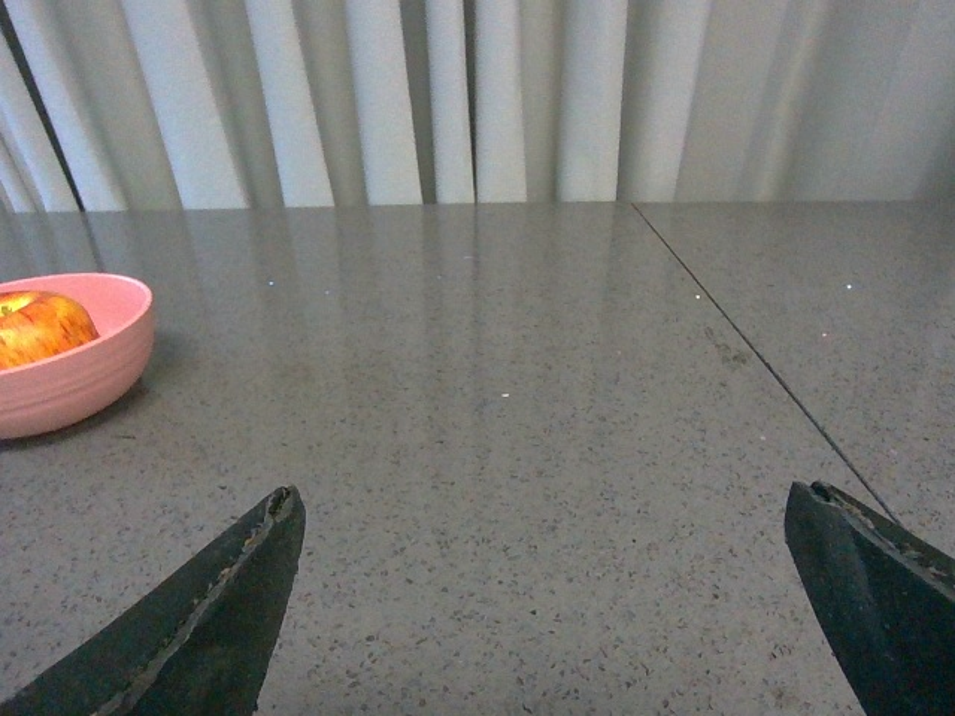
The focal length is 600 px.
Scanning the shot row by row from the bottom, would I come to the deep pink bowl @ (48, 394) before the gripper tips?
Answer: no
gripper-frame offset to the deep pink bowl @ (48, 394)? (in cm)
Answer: left 21.9, down 8.7, forward 16.6
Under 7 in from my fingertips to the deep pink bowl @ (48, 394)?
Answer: no
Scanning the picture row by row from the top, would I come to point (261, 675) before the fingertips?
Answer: no
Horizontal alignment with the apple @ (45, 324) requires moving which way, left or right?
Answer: left
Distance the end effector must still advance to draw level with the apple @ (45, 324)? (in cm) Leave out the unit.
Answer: 20.5
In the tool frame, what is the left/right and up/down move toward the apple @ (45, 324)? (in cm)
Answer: left 23.9, down 6.8
